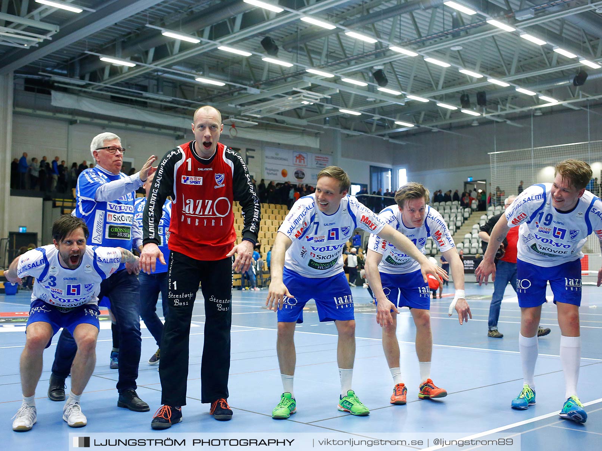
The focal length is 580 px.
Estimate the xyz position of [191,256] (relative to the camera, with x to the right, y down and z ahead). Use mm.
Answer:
(-774, 219, 4050)

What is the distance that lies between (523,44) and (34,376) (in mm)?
24675

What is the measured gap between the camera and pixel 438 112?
33.3 m

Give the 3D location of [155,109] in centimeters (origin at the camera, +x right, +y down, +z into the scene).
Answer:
(-729, -582, 2869)

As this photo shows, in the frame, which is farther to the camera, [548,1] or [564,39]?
[564,39]

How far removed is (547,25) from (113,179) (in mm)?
21067

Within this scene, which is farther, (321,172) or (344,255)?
(344,255)

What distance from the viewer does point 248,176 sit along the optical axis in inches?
168

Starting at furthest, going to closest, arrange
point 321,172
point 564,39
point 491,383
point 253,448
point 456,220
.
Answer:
point 456,220 > point 564,39 > point 491,383 > point 321,172 > point 253,448

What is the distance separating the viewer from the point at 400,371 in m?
5.23

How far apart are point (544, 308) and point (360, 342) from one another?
6.75 metres

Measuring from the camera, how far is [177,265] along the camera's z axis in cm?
405

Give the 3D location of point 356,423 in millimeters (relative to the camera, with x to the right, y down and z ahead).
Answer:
(365, 1316, 3821)

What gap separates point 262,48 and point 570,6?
11538 millimetres

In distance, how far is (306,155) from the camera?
35131mm

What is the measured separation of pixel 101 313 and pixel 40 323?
7457 millimetres

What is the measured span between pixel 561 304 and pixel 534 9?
1468 cm

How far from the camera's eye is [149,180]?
5.16 metres

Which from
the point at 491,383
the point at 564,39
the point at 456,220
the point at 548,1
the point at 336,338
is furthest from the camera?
the point at 456,220

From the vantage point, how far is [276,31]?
21.8m

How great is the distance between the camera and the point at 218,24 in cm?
1944

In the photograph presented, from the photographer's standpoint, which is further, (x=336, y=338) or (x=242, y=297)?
(x=242, y=297)

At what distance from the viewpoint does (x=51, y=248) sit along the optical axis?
3996 millimetres
